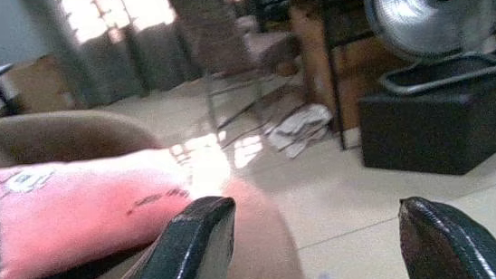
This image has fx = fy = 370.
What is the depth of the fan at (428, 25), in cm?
114.3
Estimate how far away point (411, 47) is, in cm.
119.4
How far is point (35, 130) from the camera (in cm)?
83.4
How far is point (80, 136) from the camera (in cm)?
86.9
